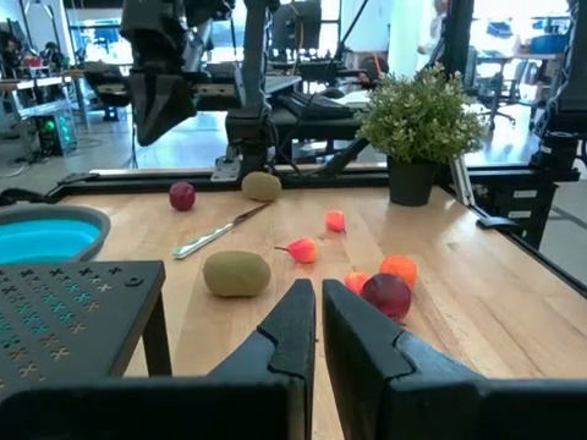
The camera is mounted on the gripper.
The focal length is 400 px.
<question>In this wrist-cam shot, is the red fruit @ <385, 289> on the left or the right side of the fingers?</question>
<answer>Right, I think.</answer>
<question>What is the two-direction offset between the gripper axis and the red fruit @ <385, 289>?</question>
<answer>Move the gripper 3.4 inches right and 4.9 inches down.</answer>
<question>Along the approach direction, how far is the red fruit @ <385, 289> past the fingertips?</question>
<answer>About 8.8 inches along the axis.</answer>
